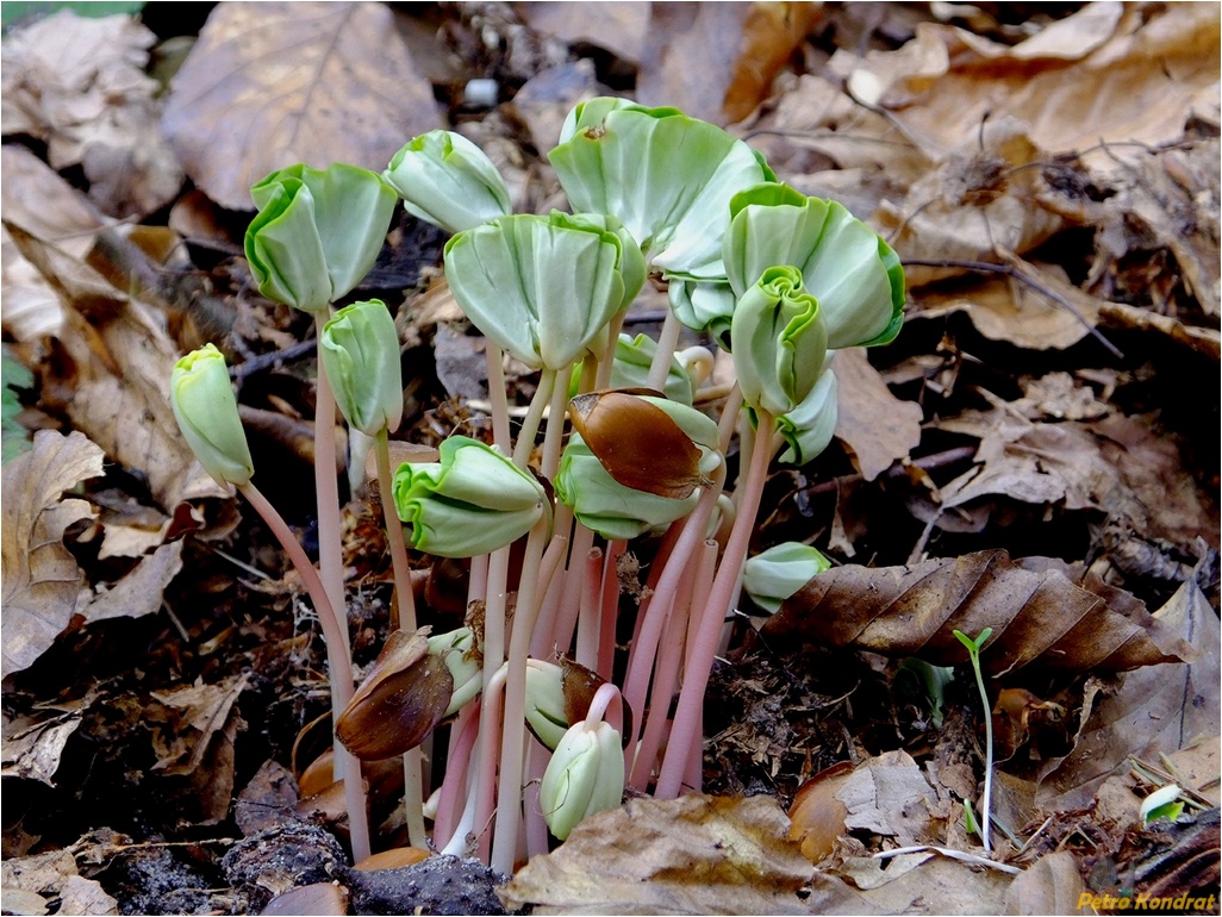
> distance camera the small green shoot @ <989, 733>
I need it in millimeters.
Estimated at 184 millimeters.
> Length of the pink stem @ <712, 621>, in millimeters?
Somewhere around 42 millimeters.
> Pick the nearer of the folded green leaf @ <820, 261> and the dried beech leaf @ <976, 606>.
The folded green leaf is in front.
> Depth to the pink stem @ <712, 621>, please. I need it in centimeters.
The camera is 17.2 centimeters from the pink stem @ <712, 621>.
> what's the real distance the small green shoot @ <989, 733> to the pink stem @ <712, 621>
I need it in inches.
Around 1.5 inches.
